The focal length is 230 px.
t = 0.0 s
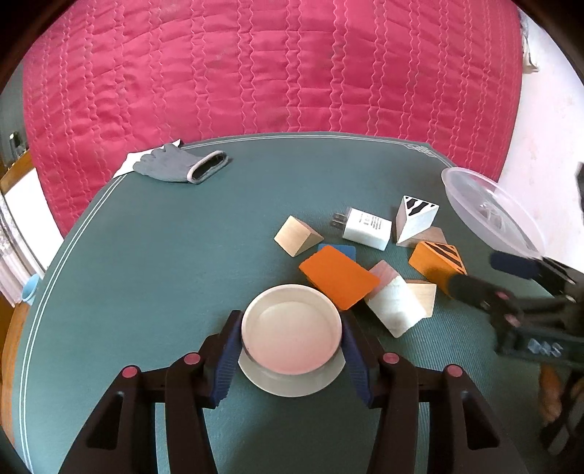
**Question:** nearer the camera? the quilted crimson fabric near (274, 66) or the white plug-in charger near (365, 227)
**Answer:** Going with the white plug-in charger.

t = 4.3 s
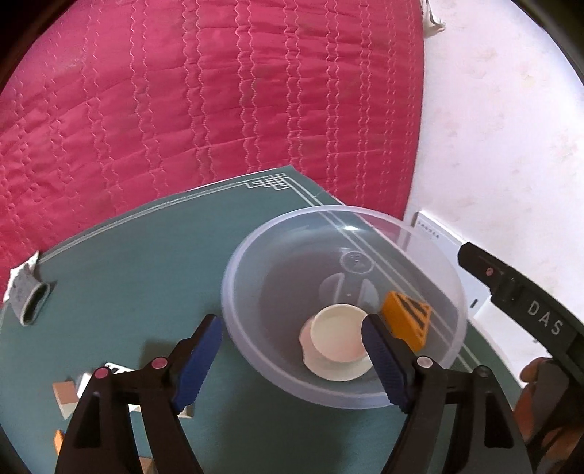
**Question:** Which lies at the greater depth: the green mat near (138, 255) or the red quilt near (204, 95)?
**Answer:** The red quilt sits farther back.

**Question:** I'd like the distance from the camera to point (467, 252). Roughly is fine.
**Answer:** I'd estimate 12 centimeters.

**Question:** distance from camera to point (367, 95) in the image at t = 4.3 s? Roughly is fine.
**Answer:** Point (367, 95) in the image at t = 4.3 s sits about 44 centimeters away.

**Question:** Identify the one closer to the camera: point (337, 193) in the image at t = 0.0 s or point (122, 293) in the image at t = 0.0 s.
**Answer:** Point (122, 293) in the image at t = 0.0 s is the nearer one.

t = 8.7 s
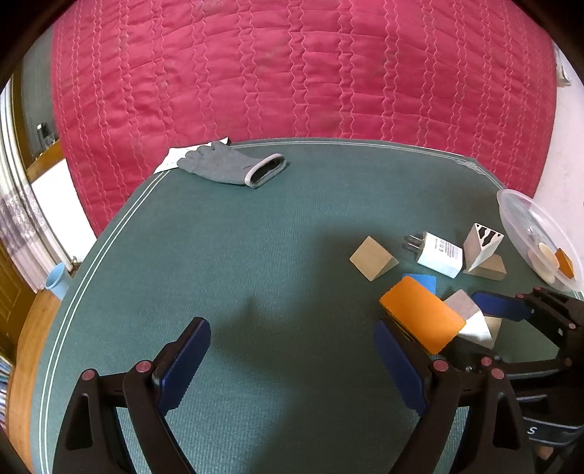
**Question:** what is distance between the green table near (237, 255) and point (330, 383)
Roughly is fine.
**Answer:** Somewhere around 14 centimeters.

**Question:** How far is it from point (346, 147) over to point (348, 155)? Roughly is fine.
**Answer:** About 4 centimeters apart.

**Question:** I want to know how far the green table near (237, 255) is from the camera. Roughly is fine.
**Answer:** Maybe 21 centimeters.

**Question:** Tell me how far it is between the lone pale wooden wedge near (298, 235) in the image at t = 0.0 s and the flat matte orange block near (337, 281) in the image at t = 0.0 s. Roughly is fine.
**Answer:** It comes to 7 centimeters.

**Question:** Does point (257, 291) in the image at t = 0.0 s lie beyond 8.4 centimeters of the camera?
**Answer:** yep

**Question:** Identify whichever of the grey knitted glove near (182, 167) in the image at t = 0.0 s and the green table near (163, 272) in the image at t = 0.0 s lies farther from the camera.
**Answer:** The grey knitted glove is farther.

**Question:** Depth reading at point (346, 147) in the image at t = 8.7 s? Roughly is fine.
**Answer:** 39 centimeters or so.

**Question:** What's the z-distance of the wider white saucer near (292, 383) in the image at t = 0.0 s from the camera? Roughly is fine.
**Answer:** I'd say 10 centimeters.

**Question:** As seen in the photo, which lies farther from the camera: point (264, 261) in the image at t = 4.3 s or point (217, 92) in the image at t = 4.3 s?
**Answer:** It would be point (217, 92) in the image at t = 4.3 s.

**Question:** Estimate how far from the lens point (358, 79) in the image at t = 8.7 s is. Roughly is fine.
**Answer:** Approximately 35 centimeters.

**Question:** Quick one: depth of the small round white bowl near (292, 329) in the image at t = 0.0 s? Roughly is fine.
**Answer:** Approximately 11 centimeters.

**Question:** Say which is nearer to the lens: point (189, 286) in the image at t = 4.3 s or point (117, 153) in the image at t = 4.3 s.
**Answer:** Should be point (189, 286) in the image at t = 4.3 s.

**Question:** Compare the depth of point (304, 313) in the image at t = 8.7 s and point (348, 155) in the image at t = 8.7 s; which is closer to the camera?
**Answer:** It looks like point (304, 313) in the image at t = 8.7 s is nearer.

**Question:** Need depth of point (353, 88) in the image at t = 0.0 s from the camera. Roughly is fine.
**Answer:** Approximately 40 centimeters.

